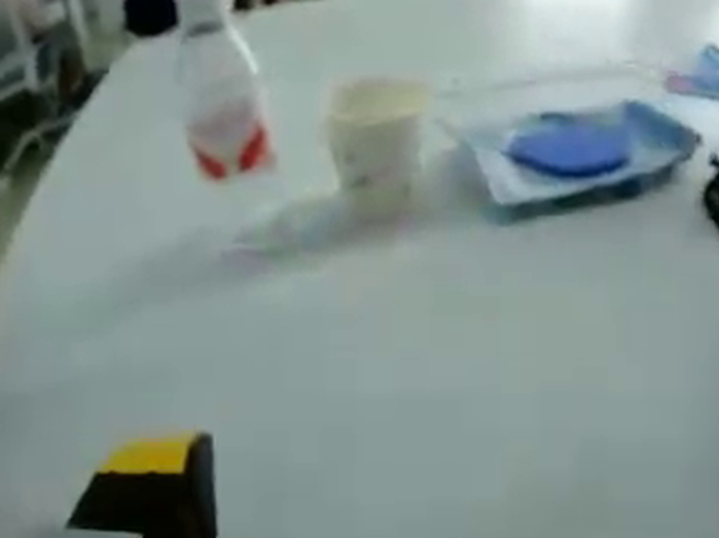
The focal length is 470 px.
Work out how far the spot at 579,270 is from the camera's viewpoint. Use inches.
10.5
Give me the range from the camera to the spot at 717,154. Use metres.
0.336
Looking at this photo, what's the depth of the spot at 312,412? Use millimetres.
230
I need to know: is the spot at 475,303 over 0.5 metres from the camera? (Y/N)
N
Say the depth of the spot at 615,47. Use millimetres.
544
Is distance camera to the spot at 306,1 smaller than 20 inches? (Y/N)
N
